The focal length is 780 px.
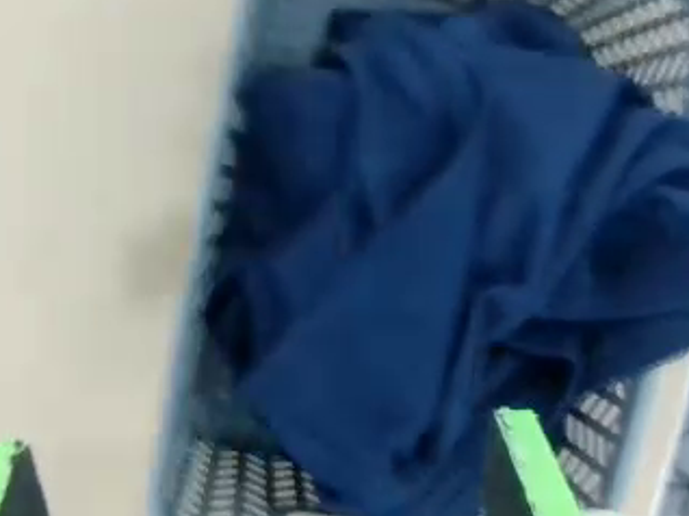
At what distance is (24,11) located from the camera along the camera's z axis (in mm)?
417

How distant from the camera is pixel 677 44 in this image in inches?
14.39

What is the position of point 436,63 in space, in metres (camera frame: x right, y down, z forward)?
(0.039, -0.080, 0.319)

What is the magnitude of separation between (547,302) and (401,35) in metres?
0.133

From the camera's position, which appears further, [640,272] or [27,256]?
[27,256]

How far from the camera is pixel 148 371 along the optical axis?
0.450 m

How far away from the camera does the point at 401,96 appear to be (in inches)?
12.34

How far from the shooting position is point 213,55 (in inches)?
17.15

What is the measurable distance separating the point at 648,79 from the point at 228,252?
9.28 inches

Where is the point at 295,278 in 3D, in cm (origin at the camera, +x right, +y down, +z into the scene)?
(-2.1, 0.9, 33.5)

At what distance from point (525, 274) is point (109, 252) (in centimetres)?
24.5

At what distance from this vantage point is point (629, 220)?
0.335 metres

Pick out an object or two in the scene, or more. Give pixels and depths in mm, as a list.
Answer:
- navy bottoms [475, 269]: 317 mm

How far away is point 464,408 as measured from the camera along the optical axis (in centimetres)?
32.3

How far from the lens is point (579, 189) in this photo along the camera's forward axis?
1.046ft

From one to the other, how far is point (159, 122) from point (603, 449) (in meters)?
0.298

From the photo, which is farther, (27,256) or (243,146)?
(27,256)

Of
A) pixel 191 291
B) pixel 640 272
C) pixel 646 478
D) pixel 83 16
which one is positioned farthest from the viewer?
pixel 646 478
